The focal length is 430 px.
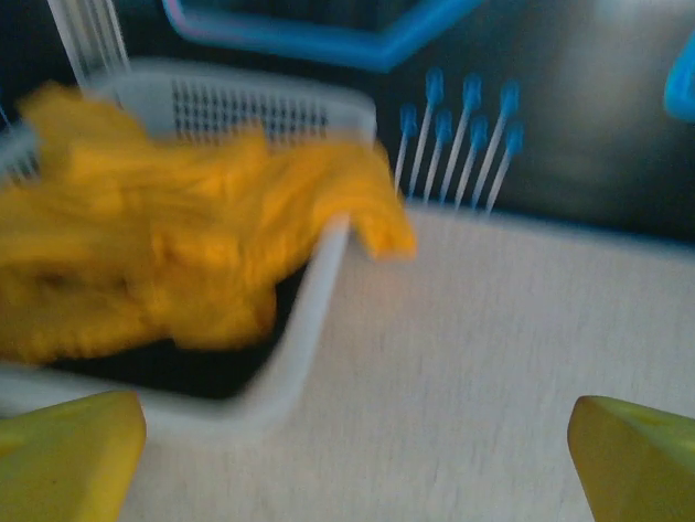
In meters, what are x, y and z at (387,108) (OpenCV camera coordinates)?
(0.041, -0.156, 0.440)

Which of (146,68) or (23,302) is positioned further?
(146,68)

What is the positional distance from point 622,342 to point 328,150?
0.30 m

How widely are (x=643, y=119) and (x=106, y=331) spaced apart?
48.3cm

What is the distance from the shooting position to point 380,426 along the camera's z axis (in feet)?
0.98

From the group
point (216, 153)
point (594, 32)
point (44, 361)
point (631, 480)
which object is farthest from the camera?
point (594, 32)

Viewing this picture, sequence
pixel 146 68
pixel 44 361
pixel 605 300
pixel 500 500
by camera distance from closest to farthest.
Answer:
pixel 44 361 → pixel 500 500 → pixel 605 300 → pixel 146 68

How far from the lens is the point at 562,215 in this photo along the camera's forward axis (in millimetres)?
492

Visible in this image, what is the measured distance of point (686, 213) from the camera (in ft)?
1.52

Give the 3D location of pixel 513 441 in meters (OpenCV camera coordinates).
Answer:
(0.116, 0.127, 0.298)

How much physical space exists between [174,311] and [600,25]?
0.41m

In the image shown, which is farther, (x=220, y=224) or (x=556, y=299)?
(x=556, y=299)

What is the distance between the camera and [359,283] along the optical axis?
15.33 inches

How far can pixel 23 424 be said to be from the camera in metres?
0.07

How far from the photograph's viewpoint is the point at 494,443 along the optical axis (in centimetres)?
29.7

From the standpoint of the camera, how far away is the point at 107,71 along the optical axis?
439mm

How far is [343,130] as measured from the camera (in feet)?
1.35

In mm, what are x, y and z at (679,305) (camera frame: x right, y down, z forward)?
(318, 42, 406)

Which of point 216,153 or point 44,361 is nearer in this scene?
point 44,361

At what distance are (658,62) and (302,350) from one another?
39.8 cm

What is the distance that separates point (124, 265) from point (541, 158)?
404mm

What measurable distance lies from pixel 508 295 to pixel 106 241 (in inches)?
12.98

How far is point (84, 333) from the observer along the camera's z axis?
0.770ft
